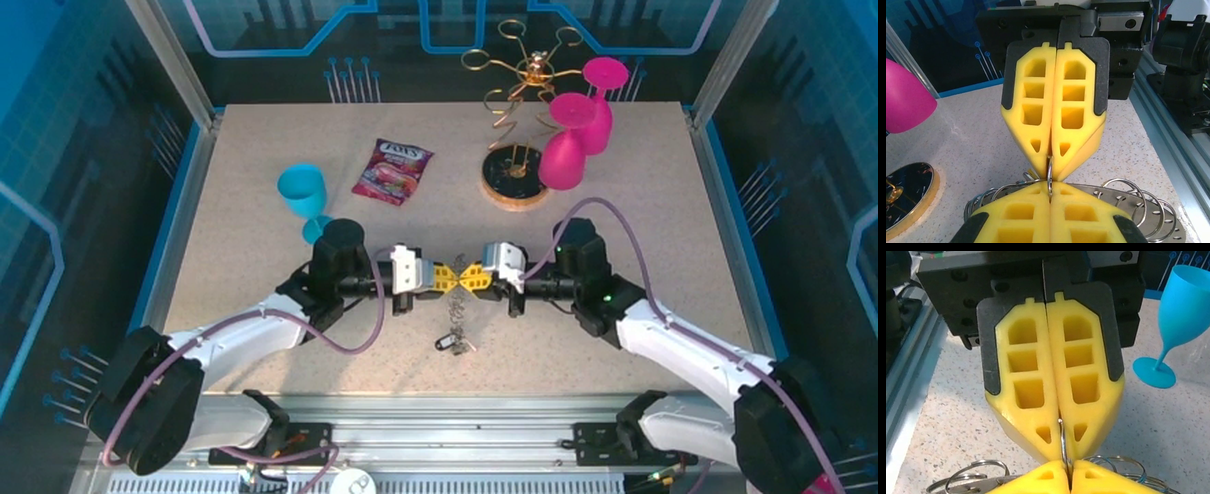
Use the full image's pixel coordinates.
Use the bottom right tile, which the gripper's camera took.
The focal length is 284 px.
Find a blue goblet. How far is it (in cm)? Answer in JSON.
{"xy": [1188, 313], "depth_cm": 35.9}
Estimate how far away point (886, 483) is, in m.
0.27
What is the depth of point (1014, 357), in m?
0.11
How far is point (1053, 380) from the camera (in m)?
0.10
